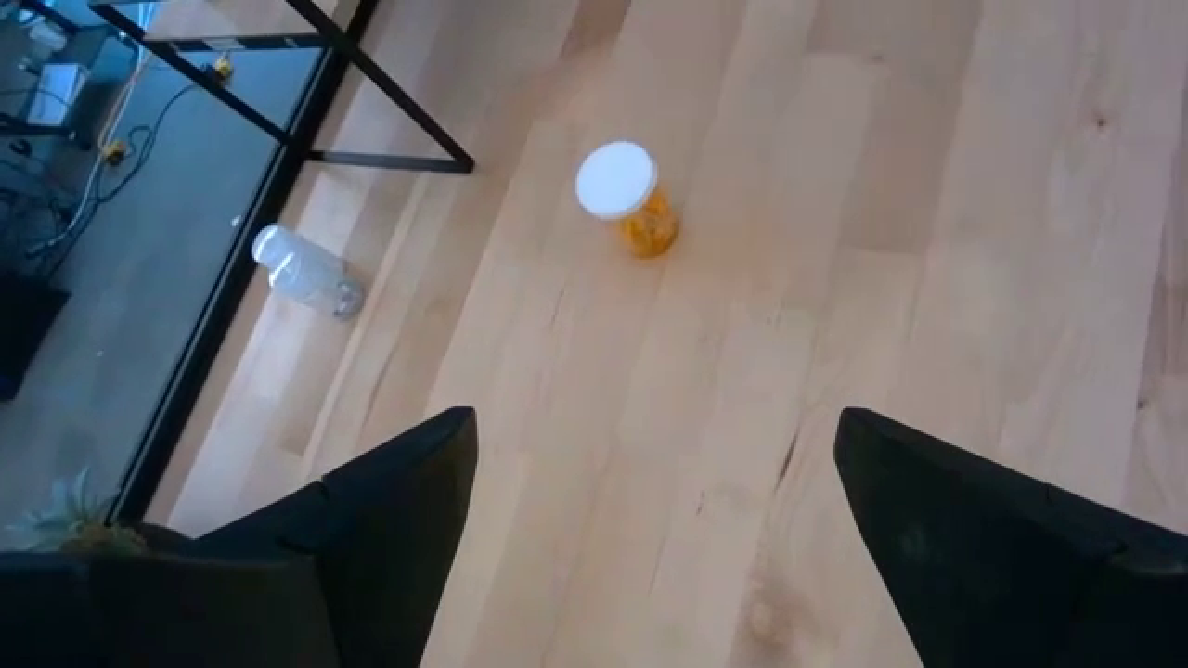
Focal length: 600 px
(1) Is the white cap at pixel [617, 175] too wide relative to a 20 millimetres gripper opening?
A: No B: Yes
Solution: B
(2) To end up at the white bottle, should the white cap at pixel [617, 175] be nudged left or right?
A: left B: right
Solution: A
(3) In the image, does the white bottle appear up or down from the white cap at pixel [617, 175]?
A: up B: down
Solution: B
